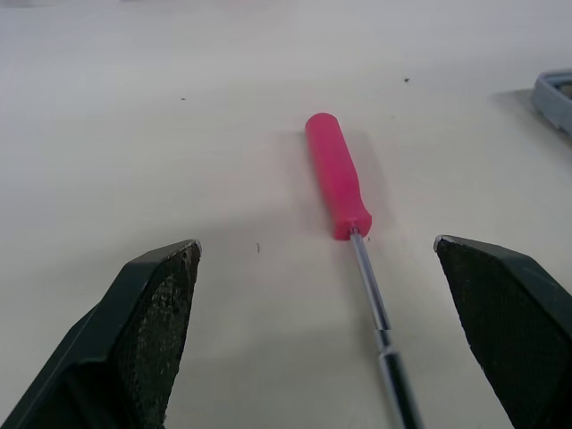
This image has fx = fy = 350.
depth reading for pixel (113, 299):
0.06 m
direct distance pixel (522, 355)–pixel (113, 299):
0.08 m
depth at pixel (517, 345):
0.07 m
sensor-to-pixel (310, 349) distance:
0.13 m
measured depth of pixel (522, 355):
0.07 m
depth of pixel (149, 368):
0.07 m
